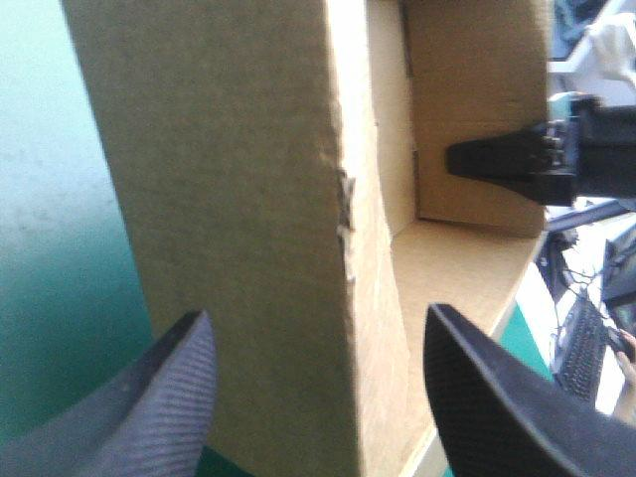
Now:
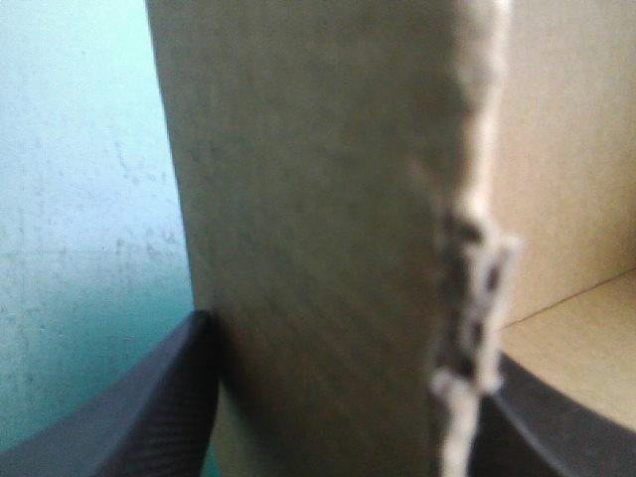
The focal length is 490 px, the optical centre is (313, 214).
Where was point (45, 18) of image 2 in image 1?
out of view
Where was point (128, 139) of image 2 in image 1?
out of view
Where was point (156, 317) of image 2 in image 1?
[42, 300]
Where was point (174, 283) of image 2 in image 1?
[54, 265]
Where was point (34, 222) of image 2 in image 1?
out of view
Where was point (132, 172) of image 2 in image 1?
out of view
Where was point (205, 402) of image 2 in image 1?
on the gripper
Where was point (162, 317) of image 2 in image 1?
[48, 299]
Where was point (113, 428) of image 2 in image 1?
on the gripper
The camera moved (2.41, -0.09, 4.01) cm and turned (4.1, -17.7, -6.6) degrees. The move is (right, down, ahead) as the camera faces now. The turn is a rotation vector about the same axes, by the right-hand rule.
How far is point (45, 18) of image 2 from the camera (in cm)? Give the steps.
Same point in image 1: out of view, so can't triangulate
Depth by eye ≈ 35.0 cm
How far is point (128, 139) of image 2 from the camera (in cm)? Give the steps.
Same point in image 1: out of view, so can't triangulate
Depth by eye ≈ 35.2 cm
